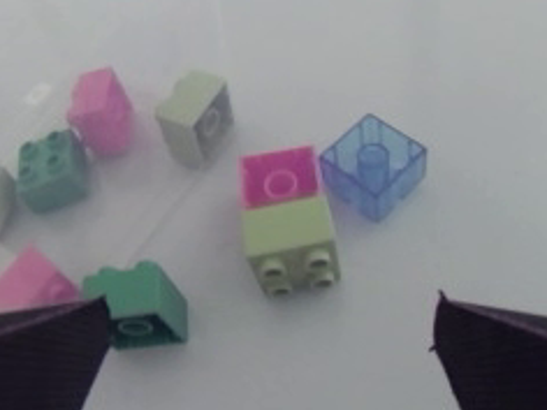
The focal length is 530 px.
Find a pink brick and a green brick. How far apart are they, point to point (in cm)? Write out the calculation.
Pink brick: at (31, 286), depth ≈ 17.0 cm
Green brick: at (288, 246), depth ≈ 17.8 cm
Offset across the image ≈ 9.2 cm
Depth offset = 17.8 − 17.0 = 0.8 cm
Total distance = √(offset across the image² + depth offset²) = √(9.2² + 0.8²) = 9.2 cm
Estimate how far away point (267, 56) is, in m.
0.288
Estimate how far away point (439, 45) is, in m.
0.269
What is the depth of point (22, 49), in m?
0.128
